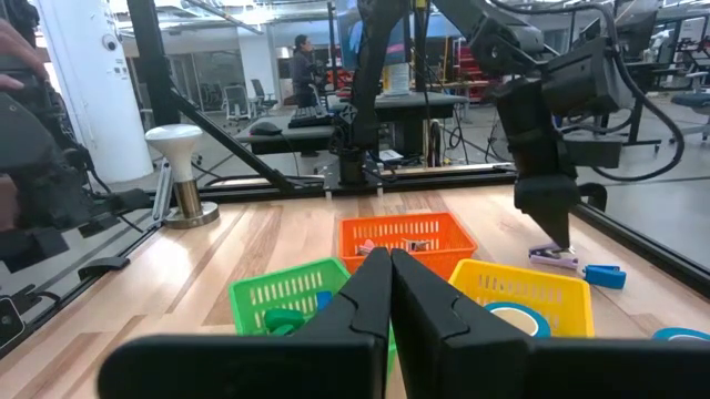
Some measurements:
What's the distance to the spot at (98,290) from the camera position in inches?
About 18.2 inches
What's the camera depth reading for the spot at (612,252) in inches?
About 18.6 inches
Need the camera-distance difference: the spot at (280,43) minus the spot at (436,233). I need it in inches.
About 134.5 inches
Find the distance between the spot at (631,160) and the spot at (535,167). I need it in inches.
About 140.9 inches
